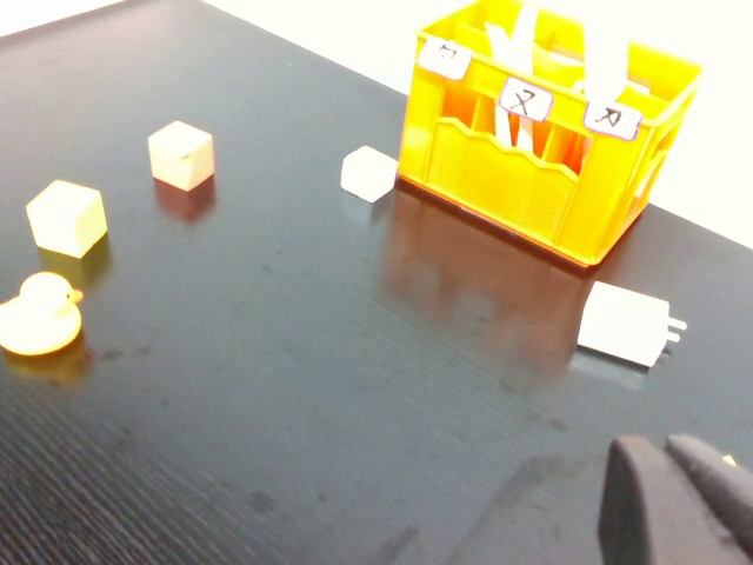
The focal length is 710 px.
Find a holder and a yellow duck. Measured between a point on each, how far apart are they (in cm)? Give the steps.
Holder: pixel (518, 177), depth ~ 56.0 cm
Yellow duck: pixel (40, 314), depth ~ 42.9 cm
Offset in the image plane ~ 32.9 cm
Depth offset = 56.0 - 42.9 = 13.1 cm
Total distance = sqrt(offset in the image plane**2 + depth offset**2) = sqrt(32.9**2 + 13.1**2) = 35.4 cm
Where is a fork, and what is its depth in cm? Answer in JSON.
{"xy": [514, 35], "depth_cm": 55.9}
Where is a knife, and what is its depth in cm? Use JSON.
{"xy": [606, 47], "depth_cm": 50.8}
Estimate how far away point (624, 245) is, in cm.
60.8
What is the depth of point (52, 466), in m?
0.388
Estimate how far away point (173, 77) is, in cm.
70.9
